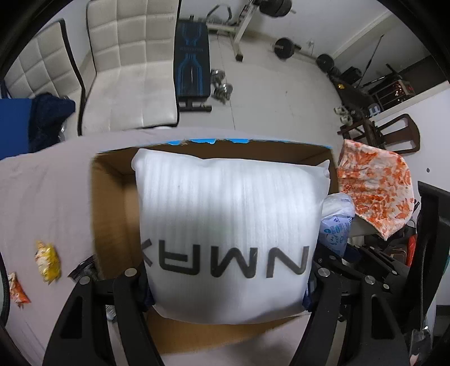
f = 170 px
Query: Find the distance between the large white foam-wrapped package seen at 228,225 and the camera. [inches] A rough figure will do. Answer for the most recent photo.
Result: 3 in
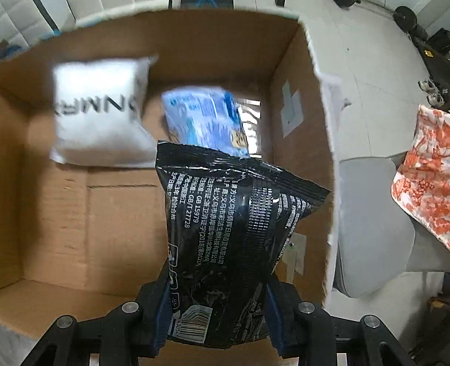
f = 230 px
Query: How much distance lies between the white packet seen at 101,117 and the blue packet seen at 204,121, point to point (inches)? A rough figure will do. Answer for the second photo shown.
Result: 4 in
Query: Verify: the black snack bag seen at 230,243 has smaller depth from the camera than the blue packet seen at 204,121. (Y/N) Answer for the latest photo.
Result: Y
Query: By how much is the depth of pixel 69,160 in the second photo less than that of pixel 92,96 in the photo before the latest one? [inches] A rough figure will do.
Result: 12 in
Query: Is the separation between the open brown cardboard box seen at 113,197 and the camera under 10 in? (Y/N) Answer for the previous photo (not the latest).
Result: Y
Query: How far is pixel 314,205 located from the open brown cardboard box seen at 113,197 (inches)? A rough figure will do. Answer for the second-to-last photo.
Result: 9 in
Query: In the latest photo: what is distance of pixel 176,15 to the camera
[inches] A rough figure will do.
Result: 5 in
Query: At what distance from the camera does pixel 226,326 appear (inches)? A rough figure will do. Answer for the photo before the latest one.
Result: 8 in
